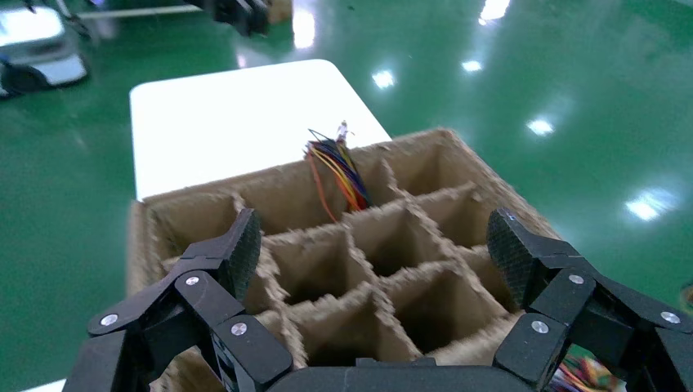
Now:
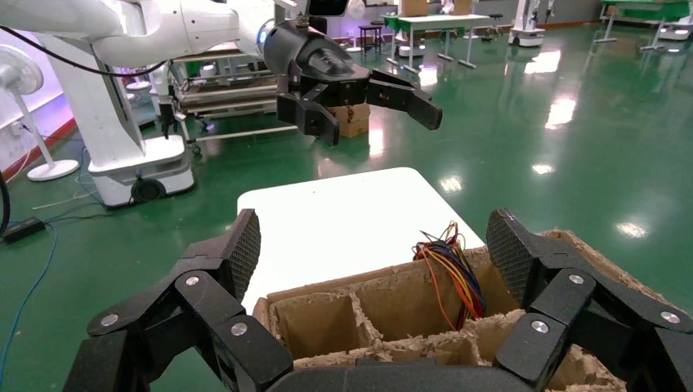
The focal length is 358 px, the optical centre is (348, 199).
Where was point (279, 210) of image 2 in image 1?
[182, 105]
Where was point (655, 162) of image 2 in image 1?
[567, 64]
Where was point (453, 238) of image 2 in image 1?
[341, 137]
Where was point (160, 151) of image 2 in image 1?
[28, 29]
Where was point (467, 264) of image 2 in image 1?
[351, 162]
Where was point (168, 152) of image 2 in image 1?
[41, 31]
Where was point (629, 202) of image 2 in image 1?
[538, 102]
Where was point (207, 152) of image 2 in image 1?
[98, 33]
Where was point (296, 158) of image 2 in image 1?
[209, 44]
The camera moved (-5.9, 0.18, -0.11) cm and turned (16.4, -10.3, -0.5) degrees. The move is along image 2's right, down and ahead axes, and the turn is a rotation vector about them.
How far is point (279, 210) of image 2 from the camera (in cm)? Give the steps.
Match in image 1: (182, 105)
Lens distortion: small
Without the rotation = (182, 105) rotated by (-16.4, 10.3, 0.5) degrees = (259, 211)
Disparity in x = 259 - 279 = -20 px
Pixels from centre = 259 - 348 = -89 px
Depth = (focal length * move right - pixels from centre * move ahead) / disparity = (358 * (-5.9) - (-89) * (-0.11)) / (-20) = (-2112.2 - 9.79) / (-20) = -2121.99 / (-20) = 106.1 cm
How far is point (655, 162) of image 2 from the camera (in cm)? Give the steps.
Match in image 1: (567, 64)
Lens distortion: small
Without the rotation = (567, 64) rotated by (-16.4, 10.3, 0.5) degrees = (649, 165)
Disparity in x = 649 - 655 = -6 px, too small to triangulate
Estimated depth: about 248.3 cm
